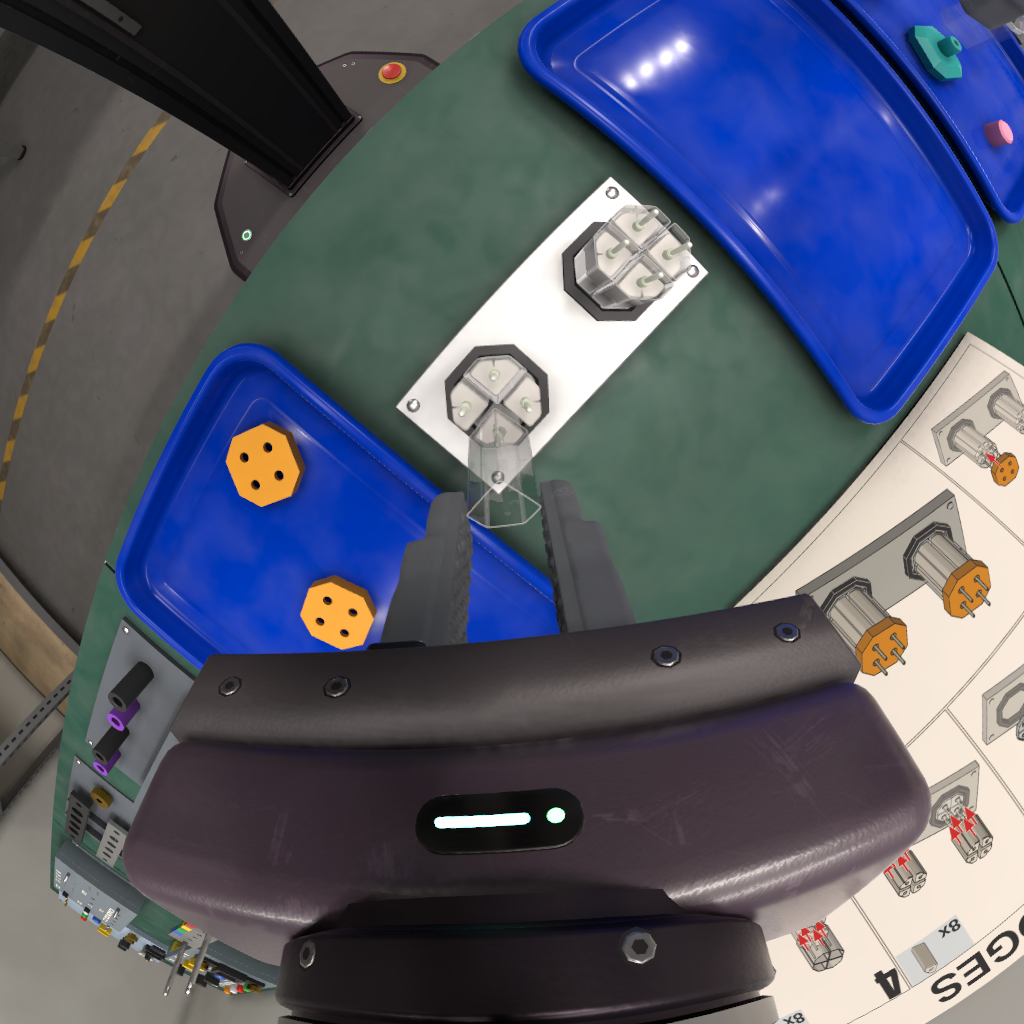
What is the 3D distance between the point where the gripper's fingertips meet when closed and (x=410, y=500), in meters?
0.110

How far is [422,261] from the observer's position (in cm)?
22.3

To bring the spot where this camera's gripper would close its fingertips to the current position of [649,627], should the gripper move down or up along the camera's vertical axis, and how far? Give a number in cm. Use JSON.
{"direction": "down", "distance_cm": 1.8}

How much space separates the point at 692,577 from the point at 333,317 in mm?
251

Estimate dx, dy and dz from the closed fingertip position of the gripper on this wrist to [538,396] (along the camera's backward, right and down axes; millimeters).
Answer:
(-26, 13, -45)

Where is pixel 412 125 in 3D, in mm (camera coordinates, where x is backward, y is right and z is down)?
(-197, -51, -199)

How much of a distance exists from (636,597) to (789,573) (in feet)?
0.322

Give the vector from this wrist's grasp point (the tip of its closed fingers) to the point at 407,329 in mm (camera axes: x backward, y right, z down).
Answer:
(-70, -50, -92)

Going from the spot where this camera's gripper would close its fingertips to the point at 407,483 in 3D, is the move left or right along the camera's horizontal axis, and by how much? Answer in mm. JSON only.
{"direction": "left", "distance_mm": 49}

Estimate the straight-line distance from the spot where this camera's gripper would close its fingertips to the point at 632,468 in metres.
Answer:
0.120

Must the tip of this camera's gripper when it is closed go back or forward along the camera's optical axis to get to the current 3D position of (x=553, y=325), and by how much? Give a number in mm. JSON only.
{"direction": "forward", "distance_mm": 62}

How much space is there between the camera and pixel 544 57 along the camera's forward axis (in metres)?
0.181

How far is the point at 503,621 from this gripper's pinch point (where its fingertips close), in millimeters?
139

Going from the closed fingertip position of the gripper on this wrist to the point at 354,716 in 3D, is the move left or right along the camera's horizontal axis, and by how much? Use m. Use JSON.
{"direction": "left", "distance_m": 0.020}

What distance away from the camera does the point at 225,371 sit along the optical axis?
0.221 m

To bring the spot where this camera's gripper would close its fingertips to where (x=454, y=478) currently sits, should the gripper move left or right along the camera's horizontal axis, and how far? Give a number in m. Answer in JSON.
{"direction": "left", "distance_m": 0.028}

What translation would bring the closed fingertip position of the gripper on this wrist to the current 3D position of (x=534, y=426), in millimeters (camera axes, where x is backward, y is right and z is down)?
(-73, 13, -42)

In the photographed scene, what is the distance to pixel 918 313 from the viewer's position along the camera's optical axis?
0.225m

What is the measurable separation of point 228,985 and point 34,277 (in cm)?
185.5

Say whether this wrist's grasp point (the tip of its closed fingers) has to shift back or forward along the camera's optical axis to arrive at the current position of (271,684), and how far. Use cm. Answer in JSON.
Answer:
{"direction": "back", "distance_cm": 9.3}
